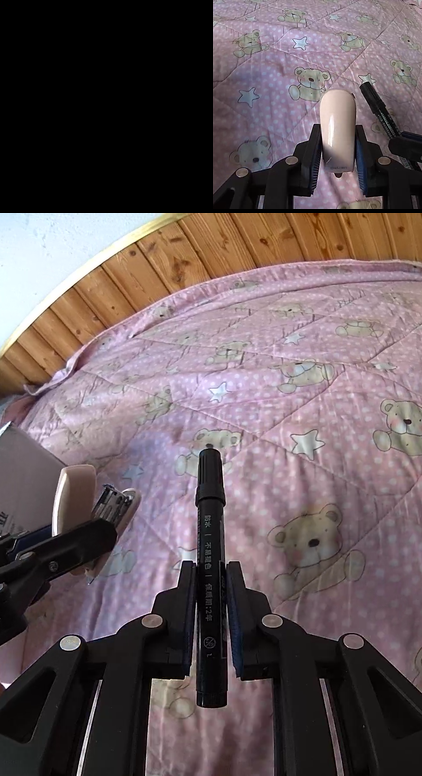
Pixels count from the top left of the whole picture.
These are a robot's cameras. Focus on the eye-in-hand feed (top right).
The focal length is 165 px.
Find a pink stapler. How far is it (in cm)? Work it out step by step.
Pixel: (337, 133)
Endpoints: (321, 131), (355, 131)
Apparent size = 355 − 321 = 34 px
Real size ≈ 2.2 cm
Depth = focal length × real size ÷ apparent size = 165 × 2.2 ÷ 34 = 10.7 cm
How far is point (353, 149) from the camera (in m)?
0.101
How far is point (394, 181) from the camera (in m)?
0.063
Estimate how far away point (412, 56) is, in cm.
34.0
